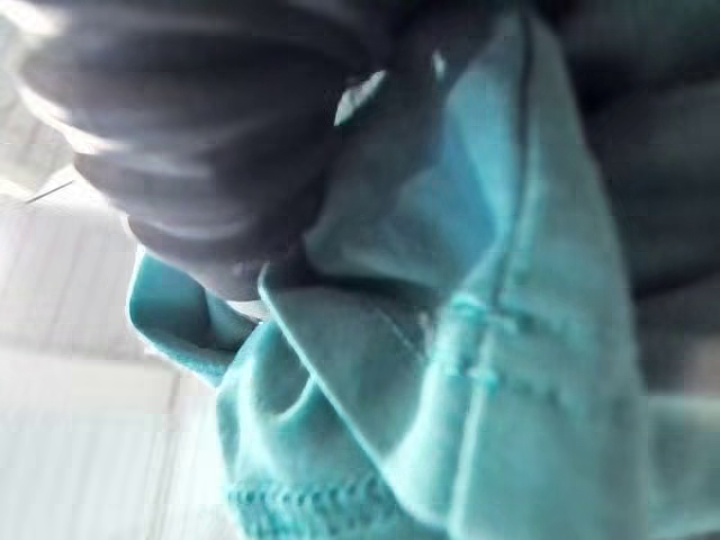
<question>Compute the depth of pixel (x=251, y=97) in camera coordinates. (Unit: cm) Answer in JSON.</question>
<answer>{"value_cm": 6.4}</answer>
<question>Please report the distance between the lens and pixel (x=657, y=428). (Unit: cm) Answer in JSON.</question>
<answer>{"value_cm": 6.5}</answer>
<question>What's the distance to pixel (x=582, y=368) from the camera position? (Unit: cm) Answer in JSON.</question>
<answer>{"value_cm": 6.0}</answer>
